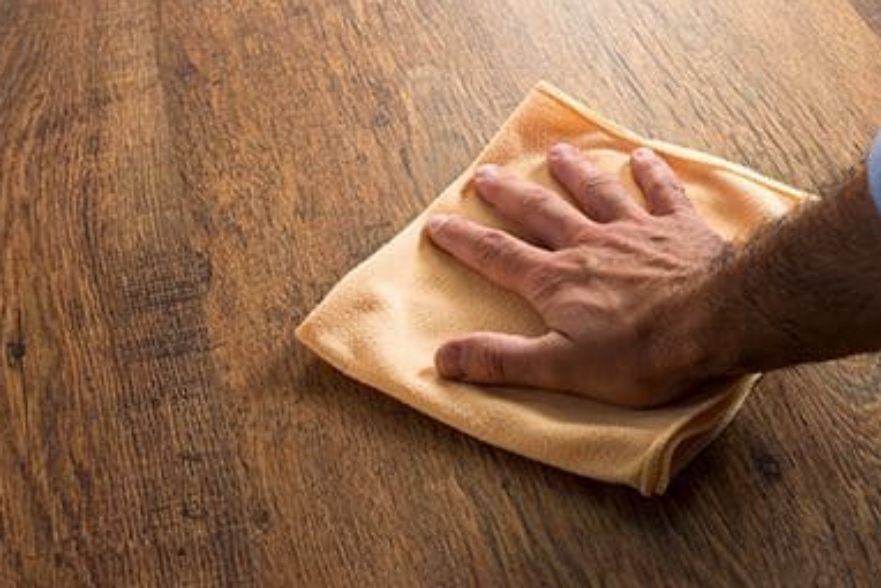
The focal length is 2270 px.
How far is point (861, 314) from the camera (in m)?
1.07
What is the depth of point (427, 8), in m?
1.49
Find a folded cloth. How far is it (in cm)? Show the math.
Pixel: (462, 300)
Edge pixels: (328, 360), (803, 194)
Size in the image = √((803 − 328)² + (360 − 194)²) = 503 px
Actual size ≈ 28.0 cm
Distance = focal length × actual size / size in the image = 2270 × 28.0 / 503 = 126.4 cm
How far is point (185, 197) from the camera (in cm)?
137.1
